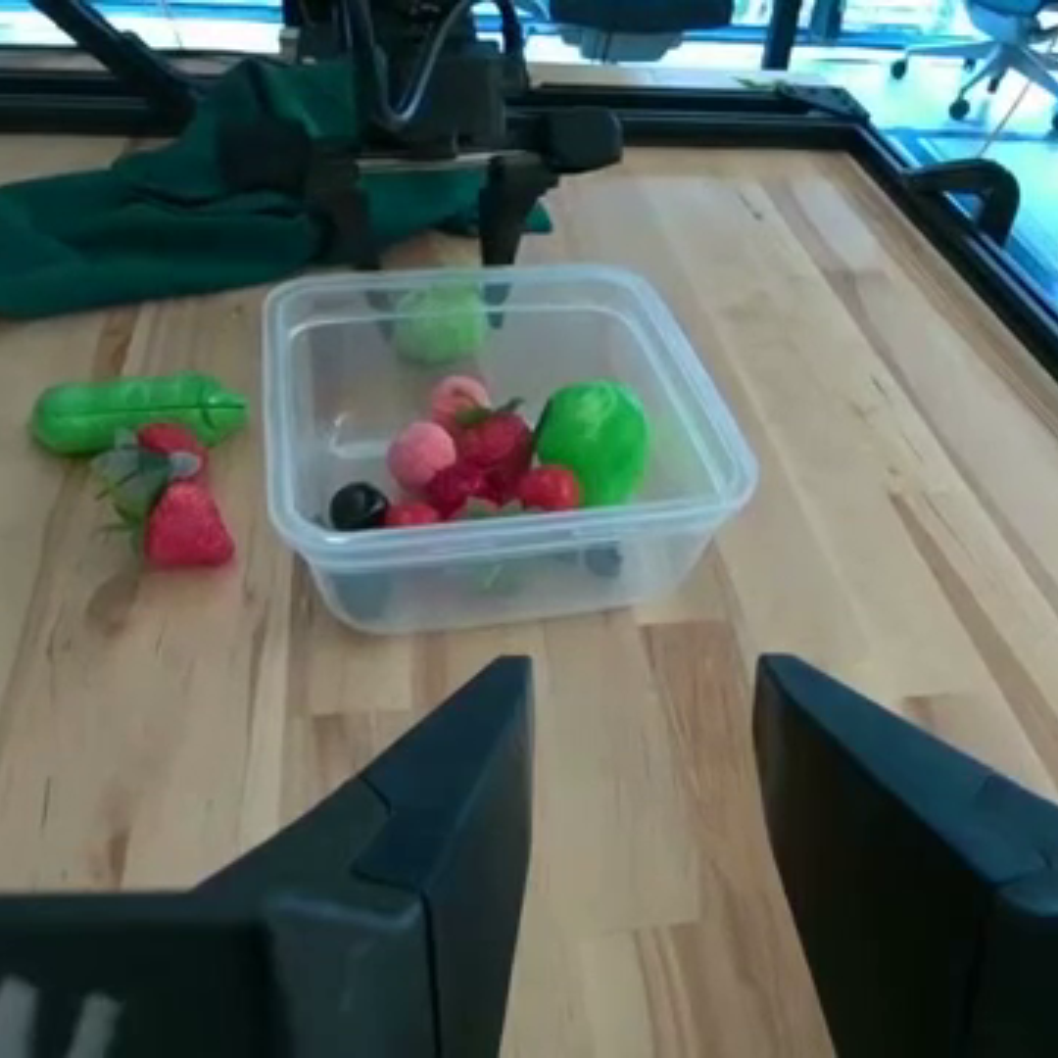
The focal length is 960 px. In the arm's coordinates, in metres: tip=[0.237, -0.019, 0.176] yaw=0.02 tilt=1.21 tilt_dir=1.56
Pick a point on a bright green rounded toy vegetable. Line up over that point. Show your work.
Bright green rounded toy vegetable: pixel (89, 412)
Where the gripper would land: below the image
Gap right in the image ≈ -0.202 m
Gap up in the image ≈ 0.264 m
Image right, in the arm's axes = (cos(yaw), sin(yaw)) = (cos(0.02), sin(0.02)) = (1.000, 0.020)
Image up, in the arm's axes = (-sin(yaw), cos(yaw)) = (-0.020, 1.000)
Move = gap right * image right + gap up * image up = -0.202 * (1.000, 0.020) + 0.264 * (-0.020, 1.000) = (-0.207, 0.260) m
Target = tip + move = (0.237, -0.019) + (-0.207, 0.260) = (0.030, 0.241) m
Length of the move = sqrt((-0.207)^2 + 0.260^2) = 0.332 m
Lined up before moving (within 0.02 m)? 0.332 >= 0.02, so no
